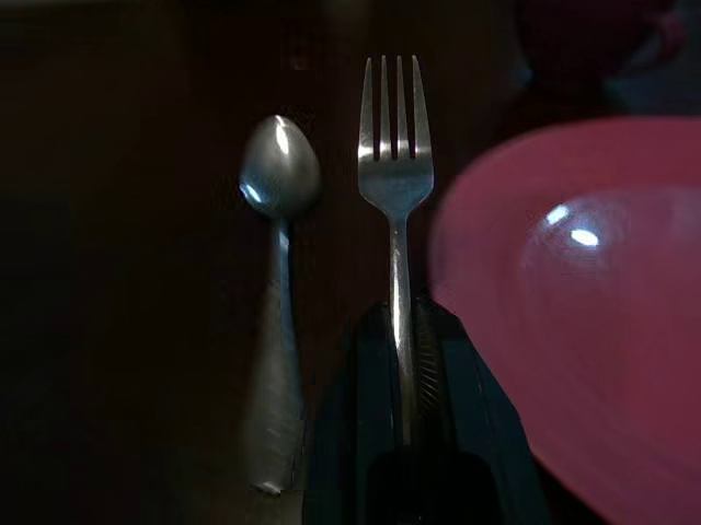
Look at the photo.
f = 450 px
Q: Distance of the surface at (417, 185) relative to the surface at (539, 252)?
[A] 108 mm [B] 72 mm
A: [B] 72 mm
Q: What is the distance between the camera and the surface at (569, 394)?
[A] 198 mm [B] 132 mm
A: [B] 132 mm
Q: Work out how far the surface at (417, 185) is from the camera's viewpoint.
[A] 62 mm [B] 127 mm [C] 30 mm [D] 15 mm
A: [B] 127 mm
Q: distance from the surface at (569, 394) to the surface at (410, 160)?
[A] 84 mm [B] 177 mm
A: [A] 84 mm
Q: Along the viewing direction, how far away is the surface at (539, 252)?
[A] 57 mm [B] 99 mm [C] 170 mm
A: [C] 170 mm
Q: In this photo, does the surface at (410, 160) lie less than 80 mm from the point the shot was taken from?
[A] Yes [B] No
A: [B] No
